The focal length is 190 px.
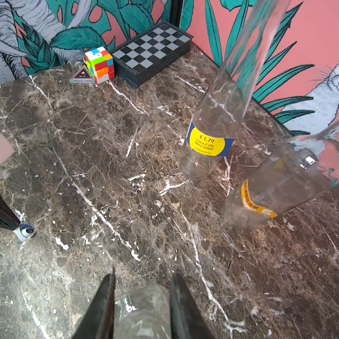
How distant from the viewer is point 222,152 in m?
0.323

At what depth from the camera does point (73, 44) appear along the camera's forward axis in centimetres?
56.3

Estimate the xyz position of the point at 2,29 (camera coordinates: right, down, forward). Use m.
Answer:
(-0.426, -0.336, 0.433)

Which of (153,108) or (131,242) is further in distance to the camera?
(153,108)

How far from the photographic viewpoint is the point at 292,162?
232mm

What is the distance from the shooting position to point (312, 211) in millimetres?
427

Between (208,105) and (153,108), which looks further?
(153,108)

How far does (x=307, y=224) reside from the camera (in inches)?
16.15

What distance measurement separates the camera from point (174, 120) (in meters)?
0.490

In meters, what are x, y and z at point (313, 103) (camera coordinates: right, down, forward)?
(0.321, -0.139, 0.492)

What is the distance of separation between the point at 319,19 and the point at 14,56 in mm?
731

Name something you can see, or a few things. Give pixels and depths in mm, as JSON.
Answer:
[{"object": "small triangular stand", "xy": [81, 76], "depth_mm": 507}]

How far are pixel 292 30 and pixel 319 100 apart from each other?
0.155m

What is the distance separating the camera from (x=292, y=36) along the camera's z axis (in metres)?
0.470

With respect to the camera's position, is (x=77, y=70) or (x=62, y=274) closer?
(x=62, y=274)

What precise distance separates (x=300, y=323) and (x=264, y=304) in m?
0.054

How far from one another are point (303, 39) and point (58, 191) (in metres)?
0.595

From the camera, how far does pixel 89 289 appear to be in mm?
290
